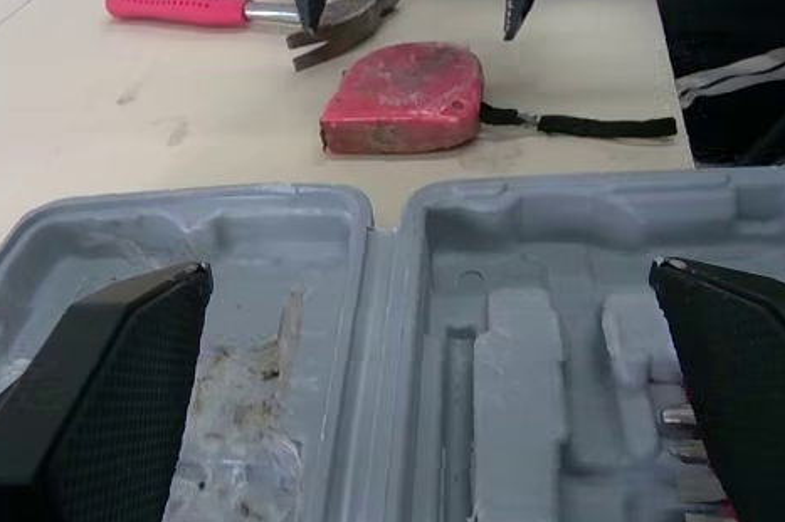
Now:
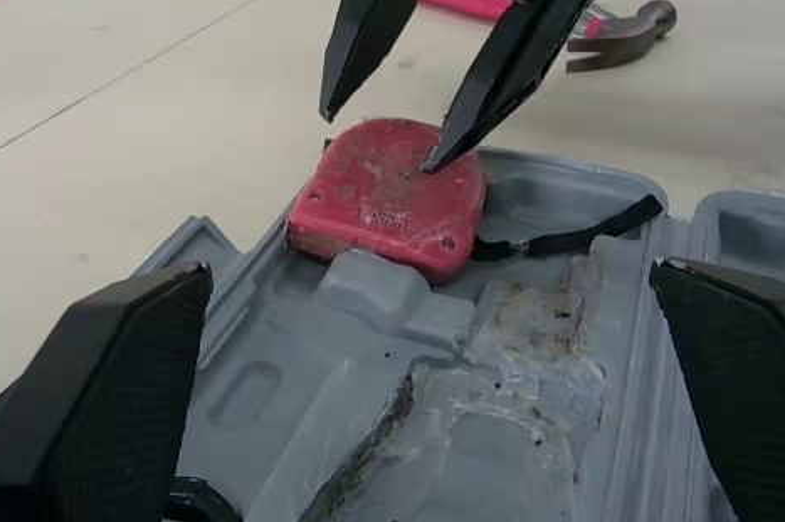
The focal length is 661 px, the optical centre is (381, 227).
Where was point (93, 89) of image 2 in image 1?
out of view
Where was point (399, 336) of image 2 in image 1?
hidden
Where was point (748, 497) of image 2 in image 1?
on the gripper
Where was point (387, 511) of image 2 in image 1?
out of view
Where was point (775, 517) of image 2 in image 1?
on the gripper
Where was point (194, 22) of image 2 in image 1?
out of view
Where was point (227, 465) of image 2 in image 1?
out of view
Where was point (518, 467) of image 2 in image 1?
out of view
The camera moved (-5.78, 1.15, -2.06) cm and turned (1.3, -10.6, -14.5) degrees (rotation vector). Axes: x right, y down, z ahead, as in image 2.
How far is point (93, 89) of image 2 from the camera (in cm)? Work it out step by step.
Match in image 1: out of view, so can't triangulate
Depth ≈ 34.5 cm
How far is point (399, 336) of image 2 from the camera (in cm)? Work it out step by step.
Match in image 1: hidden, so can't triangulate
Depth ≈ 18.5 cm
